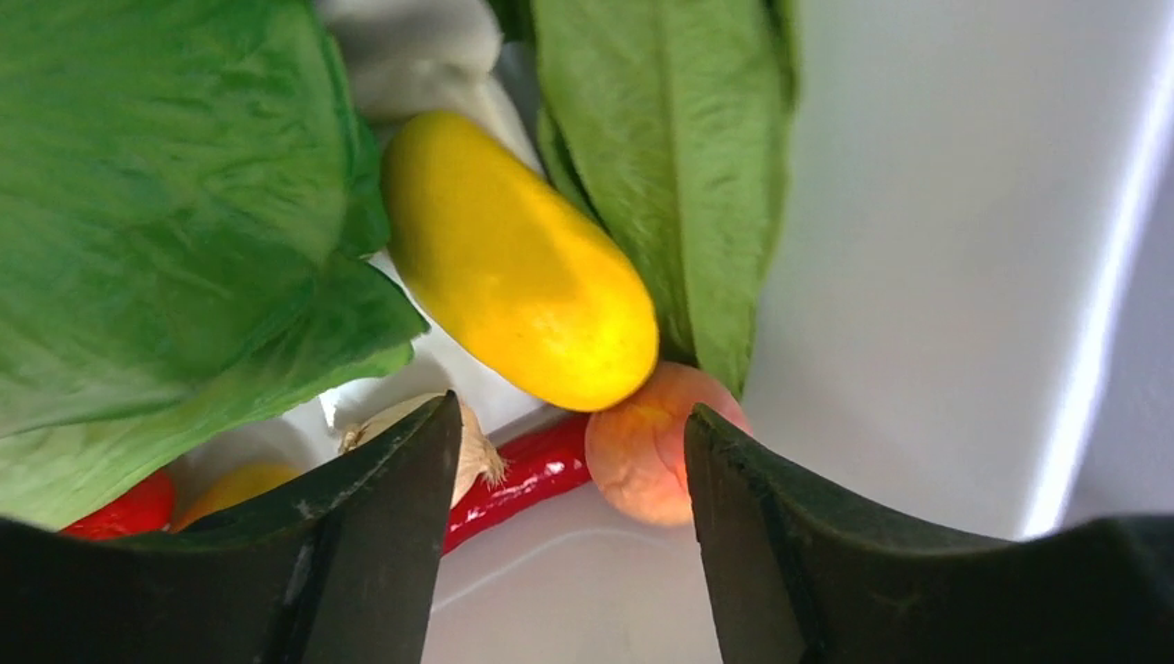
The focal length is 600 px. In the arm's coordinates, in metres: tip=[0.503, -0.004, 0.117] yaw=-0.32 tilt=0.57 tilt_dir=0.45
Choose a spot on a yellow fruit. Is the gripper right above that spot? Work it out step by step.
Yellow fruit: at (519, 263)
Spot straight below the gripper: (516, 343)
Offset right in the image: about 0.002 m
Offset up in the image: about 0.025 m
Image right, in the arm's axes = (cos(yaw), sin(yaw)) = (cos(-0.32), sin(-0.32)) = (0.949, -0.315)
Image up, in the arm's axes = (-sin(yaw), cos(yaw)) = (0.315, 0.949)
Move = offset right * image right + offset up * image up = 0.002 * (0.949, -0.315) + 0.025 * (0.315, 0.949) = (0.010, 0.023) m
Target = tip + move = (0.503, -0.004) + (0.010, 0.023) = (0.513, 0.019) m
Distance to move = sqrt(0.010^2 + 0.023^2) = 0.025 m
Lined up (within 0.02 m)? 0.025 >= 0.02, so no
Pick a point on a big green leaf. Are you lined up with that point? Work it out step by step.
Big green leaf: at (166, 222)
Spot straight below the gripper: (516, 343)
Offset right in the image: about -0.072 m
Offset up in the image: about 0.056 m
Image right, in the arm's axes = (cos(yaw), sin(yaw)) = (cos(-0.32), sin(-0.32)) = (0.949, -0.315)
Image up, in the arm's axes = (-sin(yaw), cos(yaw)) = (0.315, 0.949)
Move = offset right * image right + offset up * image up = -0.072 * (0.949, -0.315) + 0.056 * (0.315, 0.949) = (-0.051, 0.076) m
Target = tip + move = (0.503, -0.004) + (-0.051, 0.076) = (0.452, 0.072) m
Distance to move = sqrt((-0.051)^2 + 0.076^2) = 0.092 m
Lined up (within 0.02 m)? 0.092 >= 0.02, so no
